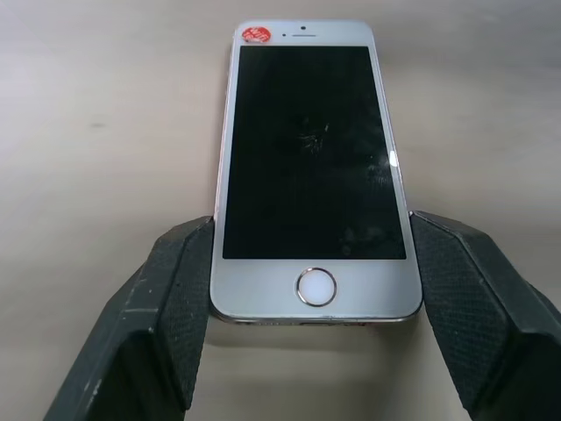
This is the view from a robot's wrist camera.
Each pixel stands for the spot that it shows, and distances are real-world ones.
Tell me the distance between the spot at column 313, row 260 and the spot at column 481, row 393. In the real scene, the spot at column 313, row 260 and the spot at column 481, row 393 are separated by 4.7 cm, point to point.
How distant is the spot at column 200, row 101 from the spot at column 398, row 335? The vector from the spot at column 398, row 335 to the spot at column 200, row 101 has a length of 10.5 cm.
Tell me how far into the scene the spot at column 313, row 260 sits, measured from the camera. The spot at column 313, row 260 has a depth from the camera of 9.4 cm.
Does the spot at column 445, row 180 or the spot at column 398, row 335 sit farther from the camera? Of the spot at column 445, row 180 and the spot at column 398, row 335, the camera is farther from the spot at column 445, row 180.
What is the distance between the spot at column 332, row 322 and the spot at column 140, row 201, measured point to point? Going straight from the spot at column 332, row 322 to the spot at column 140, row 201 covers 7.0 cm.
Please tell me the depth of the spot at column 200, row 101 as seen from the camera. From the viewpoint of this photo, the spot at column 200, row 101 is 13.1 cm away.
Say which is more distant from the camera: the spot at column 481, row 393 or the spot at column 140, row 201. As for the spot at column 481, row 393 and the spot at column 140, row 201, the farther away is the spot at column 140, row 201.
